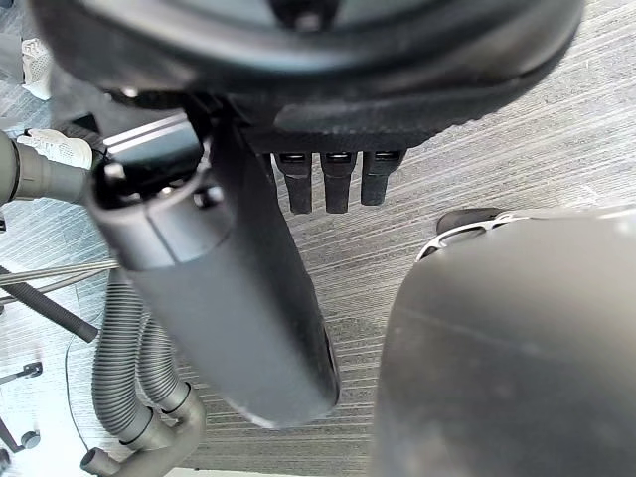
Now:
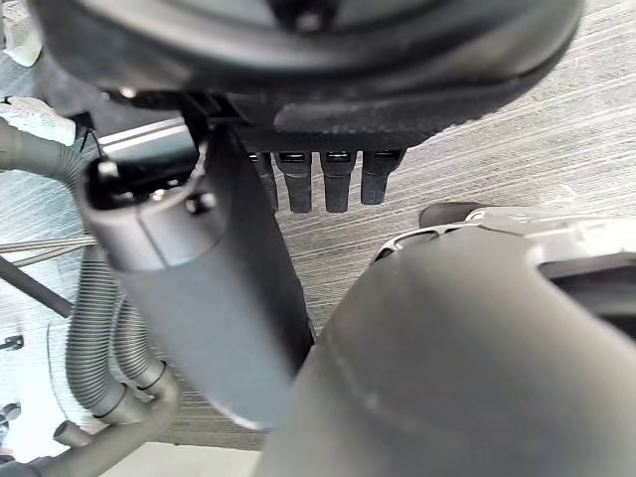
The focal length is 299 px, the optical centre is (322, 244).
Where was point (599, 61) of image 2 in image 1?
[610, 61]
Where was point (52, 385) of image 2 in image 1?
[70, 411]
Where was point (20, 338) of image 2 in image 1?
[39, 365]
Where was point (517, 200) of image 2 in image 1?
[537, 203]
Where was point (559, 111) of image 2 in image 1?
[574, 113]
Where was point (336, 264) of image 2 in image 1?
[353, 277]
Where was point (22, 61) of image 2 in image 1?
[40, 95]
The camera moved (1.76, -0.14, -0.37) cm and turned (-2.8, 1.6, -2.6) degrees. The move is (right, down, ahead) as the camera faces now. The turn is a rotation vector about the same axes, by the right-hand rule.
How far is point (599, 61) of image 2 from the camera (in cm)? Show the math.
Match in image 1: (610, 61)
Lens distortion: too large to triangulate
Estimated depth ≈ 48.3 cm
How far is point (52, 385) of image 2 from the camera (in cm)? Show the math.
Match in image 1: (70, 411)
Lens distortion: small
With the camera's turn undone = (70, 411) rotated by (2.8, -1.6, 2.6) degrees = (55, 384)
Disparity in x = 55 - 52 = 3 px, too small to triangulate
Estimated depth ≈ 106.4 cm
